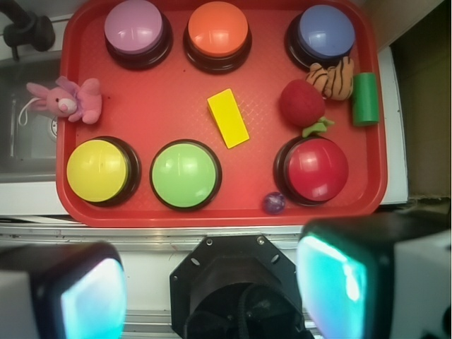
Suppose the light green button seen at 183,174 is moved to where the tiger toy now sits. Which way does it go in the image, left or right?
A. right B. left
A
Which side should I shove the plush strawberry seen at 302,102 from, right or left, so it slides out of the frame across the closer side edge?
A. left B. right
A
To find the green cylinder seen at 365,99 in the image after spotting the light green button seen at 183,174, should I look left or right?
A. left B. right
B
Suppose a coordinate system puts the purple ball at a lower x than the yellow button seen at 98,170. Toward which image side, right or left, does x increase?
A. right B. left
B
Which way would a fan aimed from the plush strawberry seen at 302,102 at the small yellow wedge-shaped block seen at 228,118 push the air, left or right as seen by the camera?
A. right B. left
B
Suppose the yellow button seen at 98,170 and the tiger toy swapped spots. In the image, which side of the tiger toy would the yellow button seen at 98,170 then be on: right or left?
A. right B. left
A
